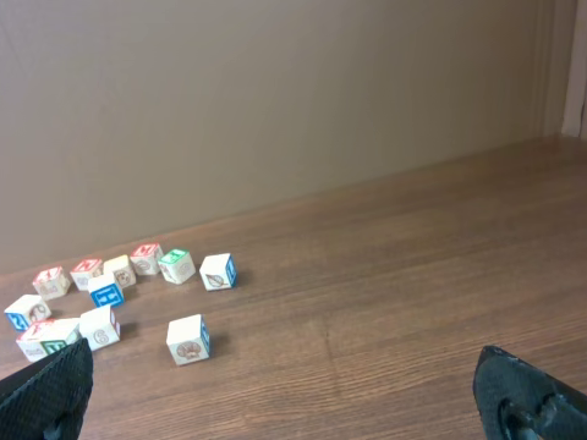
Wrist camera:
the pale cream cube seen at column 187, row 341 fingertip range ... 0.276 metres
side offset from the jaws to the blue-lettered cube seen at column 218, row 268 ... 0.075 metres left
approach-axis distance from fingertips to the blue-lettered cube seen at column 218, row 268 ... 0.308 metres
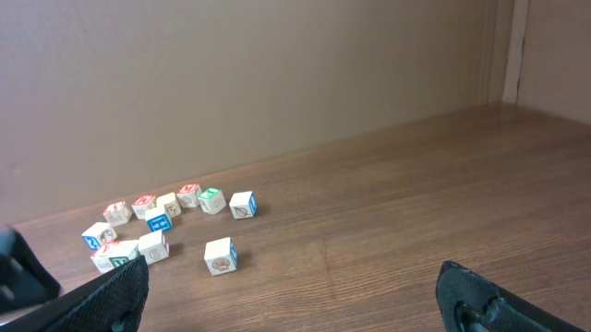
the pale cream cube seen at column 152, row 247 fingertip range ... 0.360 metres
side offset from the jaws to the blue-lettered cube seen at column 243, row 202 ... 0.075 metres left
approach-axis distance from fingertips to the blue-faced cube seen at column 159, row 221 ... 0.312 metres
